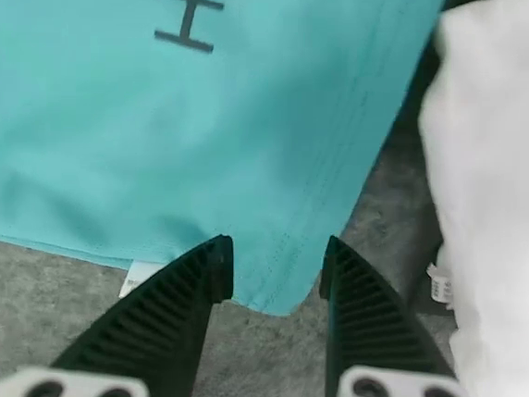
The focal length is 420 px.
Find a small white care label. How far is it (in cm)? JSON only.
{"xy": [441, 291], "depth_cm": 16.4}
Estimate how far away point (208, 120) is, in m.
0.148
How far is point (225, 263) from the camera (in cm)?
12.3
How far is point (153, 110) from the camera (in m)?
0.147
